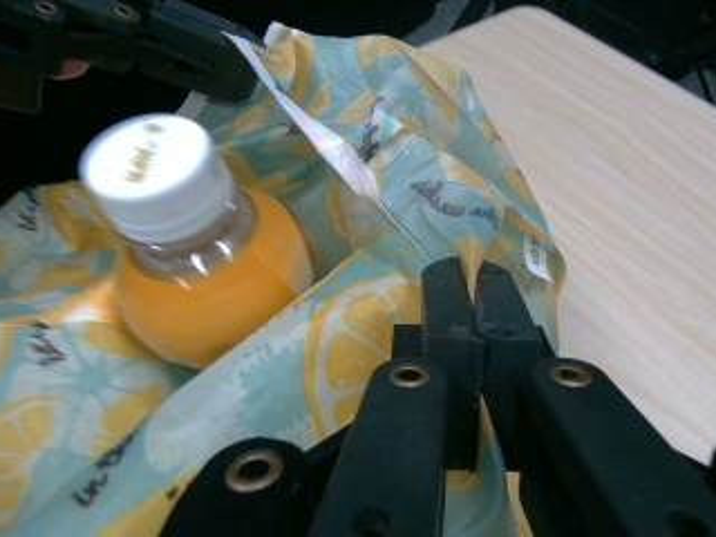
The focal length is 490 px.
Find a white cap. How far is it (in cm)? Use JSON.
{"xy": [155, 173], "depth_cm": 11.2}
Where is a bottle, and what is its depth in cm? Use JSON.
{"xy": [213, 267], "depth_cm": 13.0}
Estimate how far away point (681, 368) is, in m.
0.257
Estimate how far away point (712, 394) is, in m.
0.249
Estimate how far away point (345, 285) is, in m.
0.124
